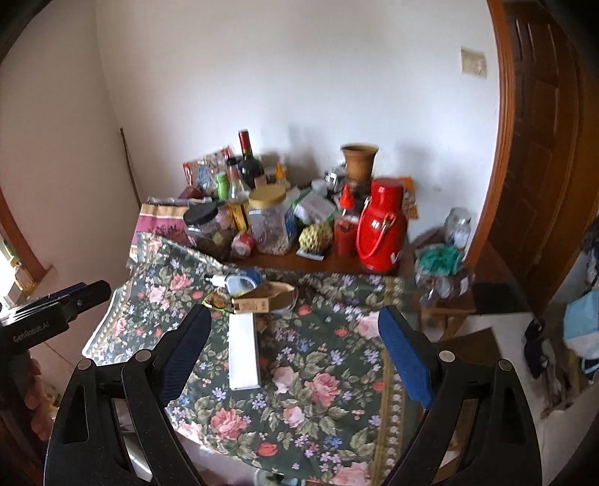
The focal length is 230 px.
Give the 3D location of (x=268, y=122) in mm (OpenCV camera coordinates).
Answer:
(-78, -406, 673)

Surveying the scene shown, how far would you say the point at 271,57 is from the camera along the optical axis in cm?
52.3

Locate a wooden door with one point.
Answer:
(543, 150)

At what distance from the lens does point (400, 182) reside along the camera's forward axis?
0.382 meters

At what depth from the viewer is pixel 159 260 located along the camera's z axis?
0.564 meters

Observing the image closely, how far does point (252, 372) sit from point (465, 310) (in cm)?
74.0

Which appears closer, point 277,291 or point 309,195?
point 277,291

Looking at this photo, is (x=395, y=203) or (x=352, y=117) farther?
(x=352, y=117)

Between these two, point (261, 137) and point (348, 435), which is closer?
point (348, 435)

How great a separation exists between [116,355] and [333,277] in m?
0.552

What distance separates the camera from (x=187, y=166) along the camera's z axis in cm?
83.9

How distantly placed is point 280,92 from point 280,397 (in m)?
0.771

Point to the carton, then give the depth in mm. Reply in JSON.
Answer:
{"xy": [270, 297], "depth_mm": 416}

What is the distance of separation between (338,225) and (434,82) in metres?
0.529

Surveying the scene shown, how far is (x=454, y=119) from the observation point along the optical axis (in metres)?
0.491

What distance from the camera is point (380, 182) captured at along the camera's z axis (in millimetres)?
389

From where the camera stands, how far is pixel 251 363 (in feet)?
1.144

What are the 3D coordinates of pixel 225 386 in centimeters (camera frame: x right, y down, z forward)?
(-11.5, 24.0, 33.4)

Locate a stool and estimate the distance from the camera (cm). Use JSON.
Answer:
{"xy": [446, 299], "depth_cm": 66.2}

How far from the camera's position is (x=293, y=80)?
22.16 inches
